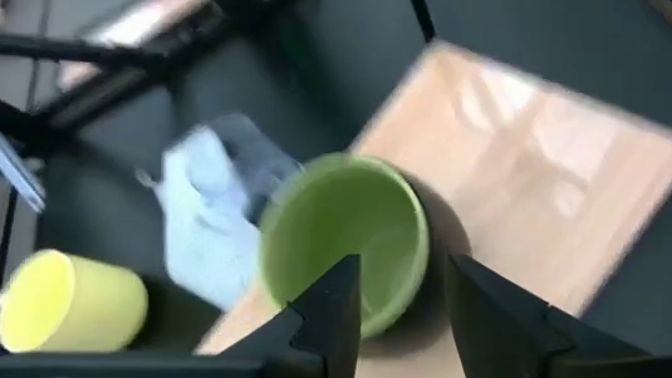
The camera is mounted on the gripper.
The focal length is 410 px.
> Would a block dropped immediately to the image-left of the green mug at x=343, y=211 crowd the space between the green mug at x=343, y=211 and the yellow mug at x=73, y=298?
yes
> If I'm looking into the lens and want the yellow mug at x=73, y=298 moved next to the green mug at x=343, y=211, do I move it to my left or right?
left
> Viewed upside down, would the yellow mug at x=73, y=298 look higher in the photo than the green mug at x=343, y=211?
yes
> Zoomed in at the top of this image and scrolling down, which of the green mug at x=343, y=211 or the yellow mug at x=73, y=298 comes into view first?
the green mug
